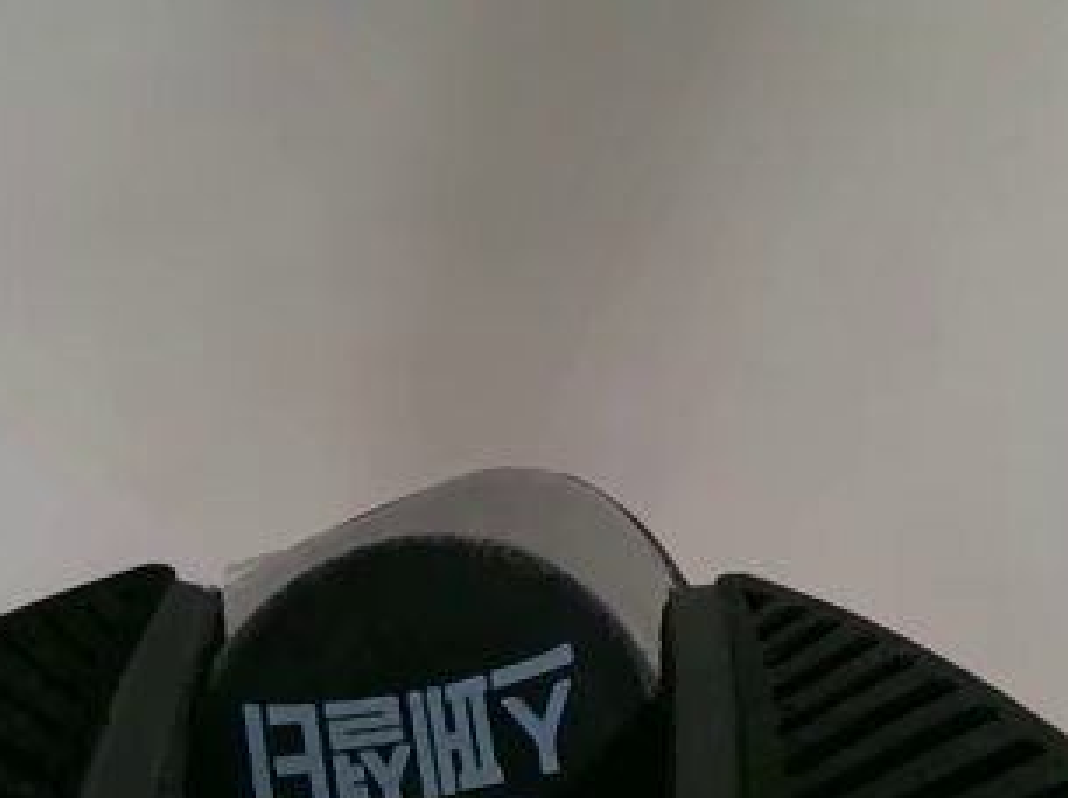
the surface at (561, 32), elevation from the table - 0.0 centimetres
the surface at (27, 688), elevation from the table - 23.8 centimetres
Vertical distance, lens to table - 33.9 centimetres
